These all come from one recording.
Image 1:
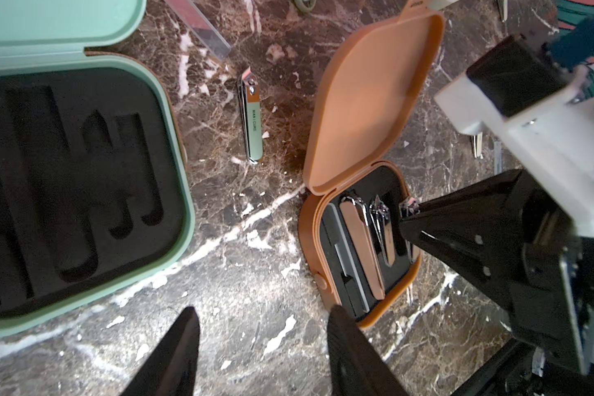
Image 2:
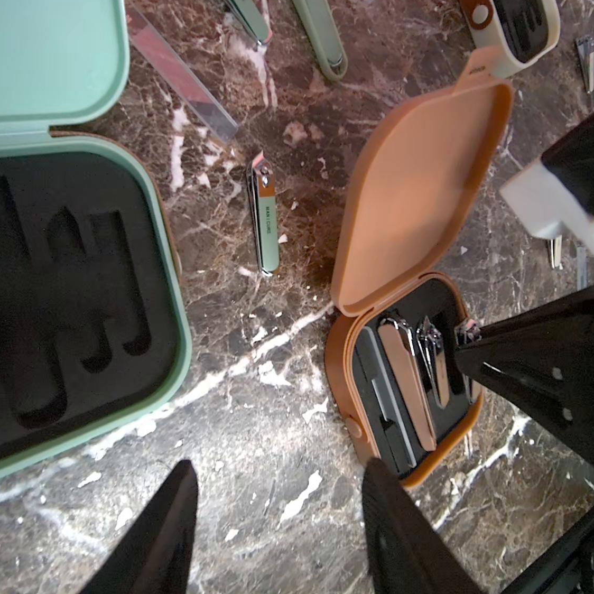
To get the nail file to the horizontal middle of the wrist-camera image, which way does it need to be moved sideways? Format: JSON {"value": "right"}
